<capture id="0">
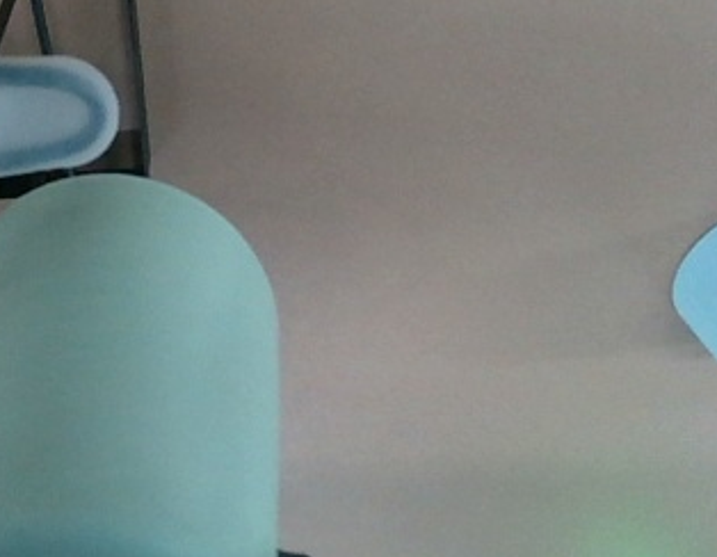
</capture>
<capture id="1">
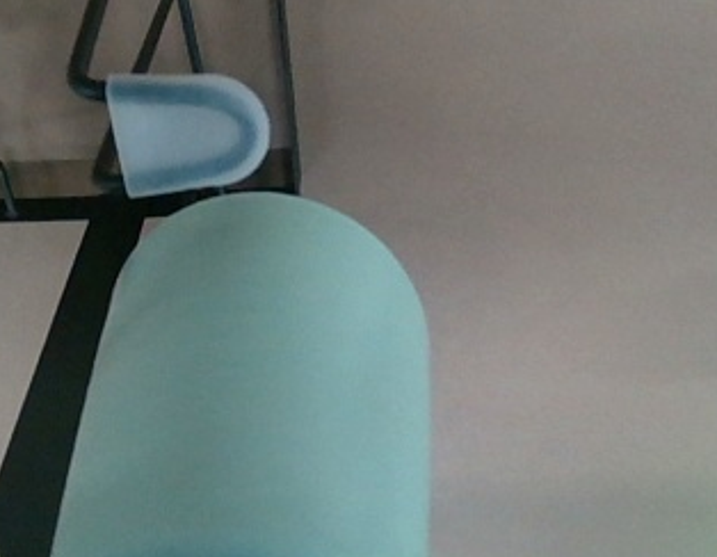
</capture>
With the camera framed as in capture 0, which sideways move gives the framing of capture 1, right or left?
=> Left
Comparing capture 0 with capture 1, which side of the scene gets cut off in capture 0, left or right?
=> Left
